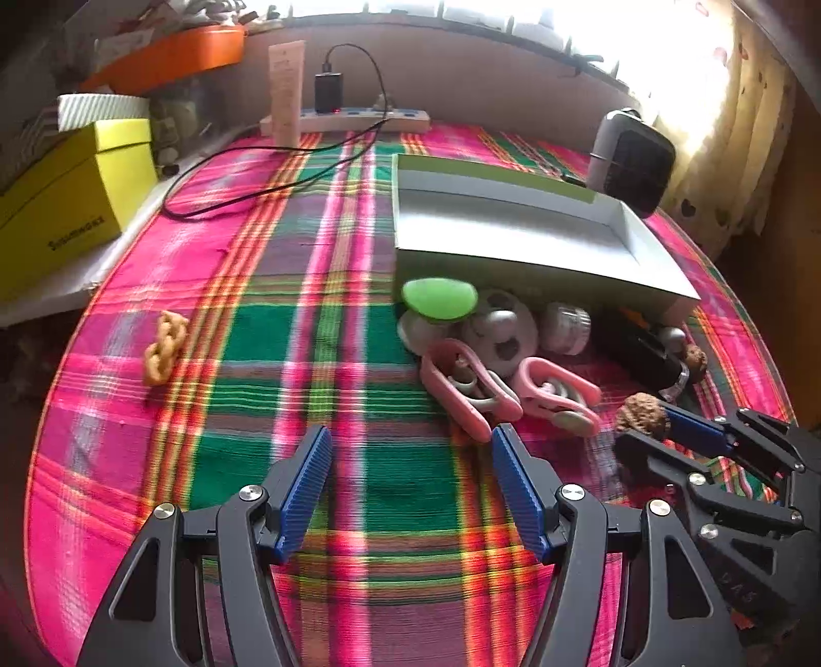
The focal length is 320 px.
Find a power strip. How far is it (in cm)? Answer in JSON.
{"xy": [352, 119], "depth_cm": 36.3}
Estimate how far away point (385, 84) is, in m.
0.436
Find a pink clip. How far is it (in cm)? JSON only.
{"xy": [454, 376], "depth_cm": 14.0}
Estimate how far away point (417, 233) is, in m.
0.214
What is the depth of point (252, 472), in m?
0.112
